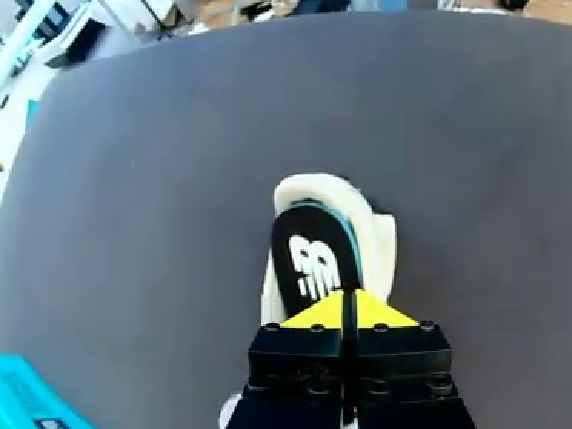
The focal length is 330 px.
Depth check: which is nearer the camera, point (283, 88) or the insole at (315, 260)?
the insole at (315, 260)

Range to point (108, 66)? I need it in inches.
22.2 inches

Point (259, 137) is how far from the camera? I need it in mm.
368 millimetres

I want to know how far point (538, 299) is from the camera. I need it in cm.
21.9 centimetres

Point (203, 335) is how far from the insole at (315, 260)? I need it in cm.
18.4 centimetres

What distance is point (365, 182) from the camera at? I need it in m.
0.309 metres

